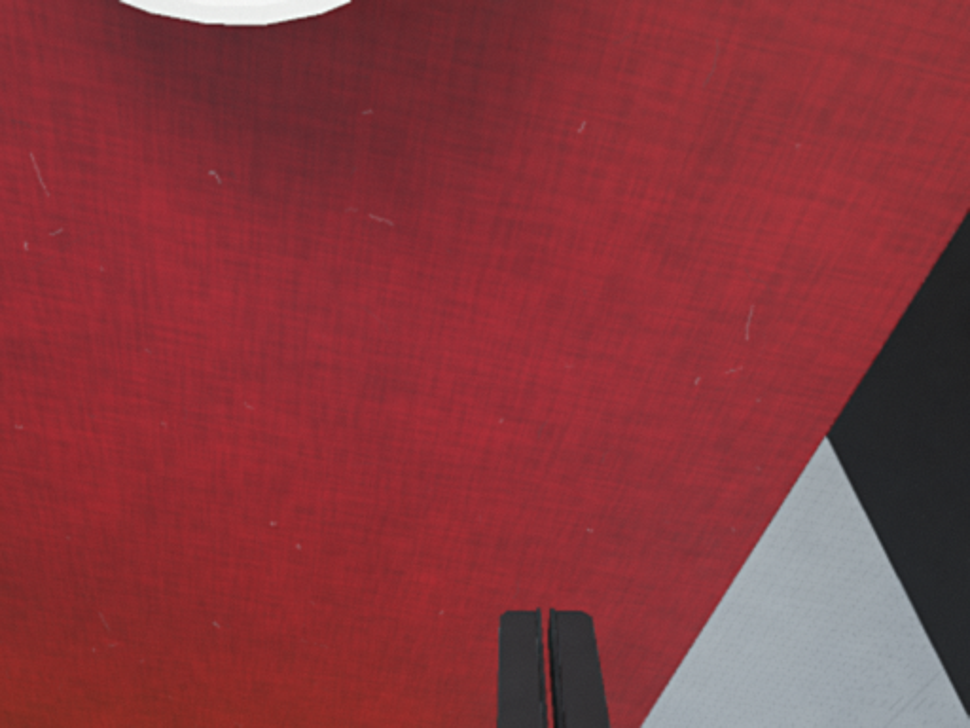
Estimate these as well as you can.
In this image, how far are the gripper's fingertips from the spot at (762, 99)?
About 5.1 inches

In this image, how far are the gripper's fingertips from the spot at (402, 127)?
About 4.7 inches

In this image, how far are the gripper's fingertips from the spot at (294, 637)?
About 8.2 inches

